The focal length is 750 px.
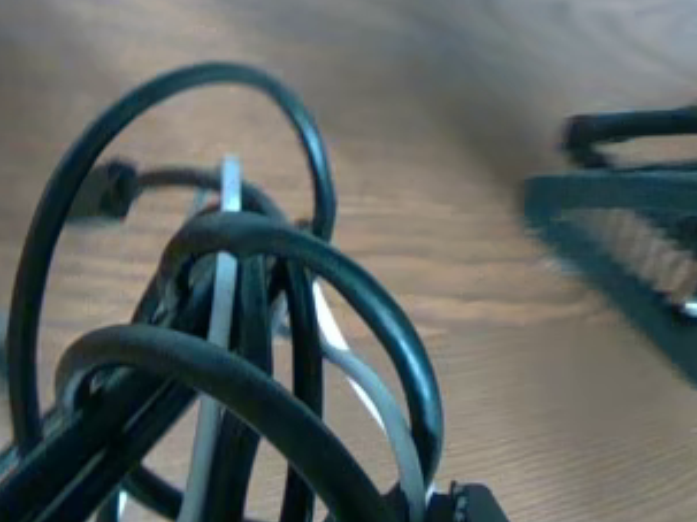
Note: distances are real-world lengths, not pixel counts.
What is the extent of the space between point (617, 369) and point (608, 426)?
0.048 m

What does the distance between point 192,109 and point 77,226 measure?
0.310 ft

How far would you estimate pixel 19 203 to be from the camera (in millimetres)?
365

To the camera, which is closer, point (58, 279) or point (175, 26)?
point (58, 279)

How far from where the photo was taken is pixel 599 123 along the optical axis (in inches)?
11.18

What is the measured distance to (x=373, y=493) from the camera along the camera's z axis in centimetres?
7.6

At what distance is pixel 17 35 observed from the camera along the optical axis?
1.257 feet

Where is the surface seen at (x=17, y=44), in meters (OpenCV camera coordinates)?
(-0.162, -0.106, 0.383)

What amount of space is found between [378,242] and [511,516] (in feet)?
0.649

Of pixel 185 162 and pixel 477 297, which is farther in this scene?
pixel 477 297

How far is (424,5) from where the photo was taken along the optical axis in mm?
546

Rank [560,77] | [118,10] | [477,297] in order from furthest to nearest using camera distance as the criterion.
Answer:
[560,77] > [477,297] > [118,10]

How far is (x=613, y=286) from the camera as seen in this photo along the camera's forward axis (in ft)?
0.710

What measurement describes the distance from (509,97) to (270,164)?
0.742ft

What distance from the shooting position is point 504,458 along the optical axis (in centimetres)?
48.4

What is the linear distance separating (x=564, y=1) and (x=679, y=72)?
0.557 ft

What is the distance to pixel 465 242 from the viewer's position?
1.683ft

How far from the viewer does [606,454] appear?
0.539 meters

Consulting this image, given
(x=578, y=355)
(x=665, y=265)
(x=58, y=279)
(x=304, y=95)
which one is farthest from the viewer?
(x=578, y=355)

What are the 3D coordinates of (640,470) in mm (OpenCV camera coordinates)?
(225, 162, 556)

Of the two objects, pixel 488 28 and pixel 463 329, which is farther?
pixel 488 28

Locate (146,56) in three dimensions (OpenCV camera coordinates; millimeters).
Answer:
(-109, -111, 419)

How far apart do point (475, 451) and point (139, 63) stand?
305 millimetres
